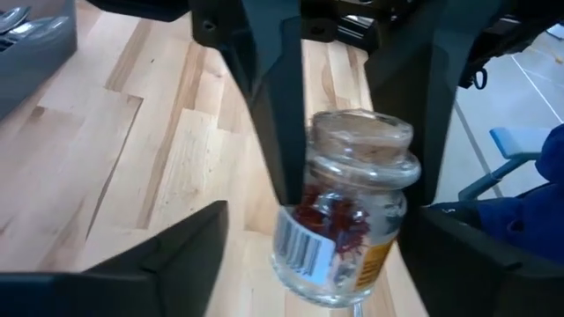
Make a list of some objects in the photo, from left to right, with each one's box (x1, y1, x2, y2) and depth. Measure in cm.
- gray bin: [0, 0, 78, 120]; 26.5 cm
- metal spoon: [2, 17, 54, 44]; 28.7 cm
- light blue chair: [458, 128, 551, 201]; 71.3 cm

